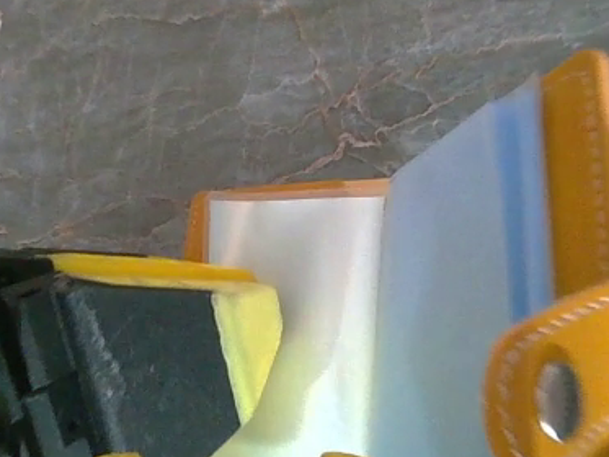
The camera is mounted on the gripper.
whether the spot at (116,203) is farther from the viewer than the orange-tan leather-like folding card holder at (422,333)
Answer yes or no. Yes
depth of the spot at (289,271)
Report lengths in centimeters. 19.7
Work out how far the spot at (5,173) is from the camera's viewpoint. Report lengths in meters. 0.282
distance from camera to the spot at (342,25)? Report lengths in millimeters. 226
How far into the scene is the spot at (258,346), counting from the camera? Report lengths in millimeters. 168
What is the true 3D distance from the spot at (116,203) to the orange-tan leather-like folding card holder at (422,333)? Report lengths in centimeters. 14.0
